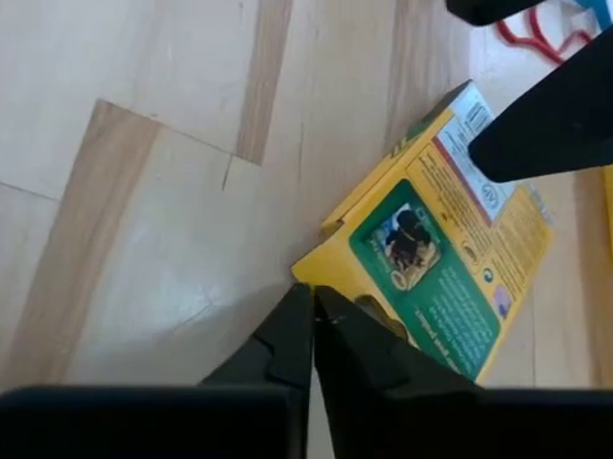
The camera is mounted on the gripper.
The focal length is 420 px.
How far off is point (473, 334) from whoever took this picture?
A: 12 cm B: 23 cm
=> A
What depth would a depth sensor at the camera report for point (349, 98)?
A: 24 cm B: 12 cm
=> B
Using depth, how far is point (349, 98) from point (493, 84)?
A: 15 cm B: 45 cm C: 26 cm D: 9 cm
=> D
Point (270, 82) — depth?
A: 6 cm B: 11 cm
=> B
